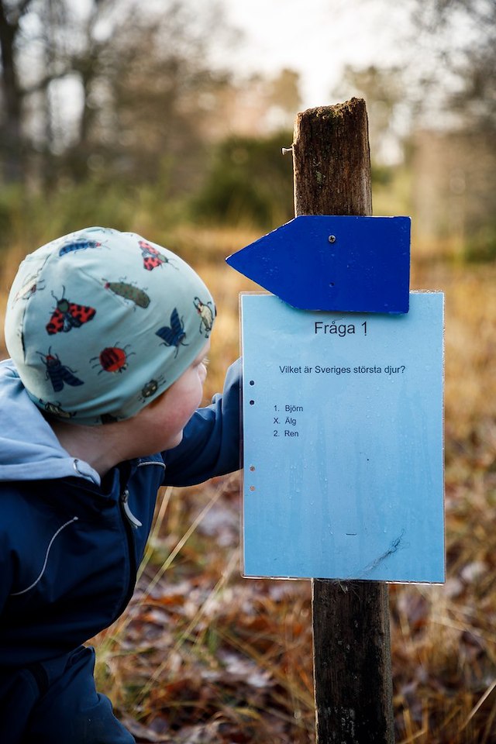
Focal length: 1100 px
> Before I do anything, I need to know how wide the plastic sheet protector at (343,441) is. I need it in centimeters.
approximately 20.7 centimeters
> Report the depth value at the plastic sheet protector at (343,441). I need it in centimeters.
approximately 115.4 centimeters
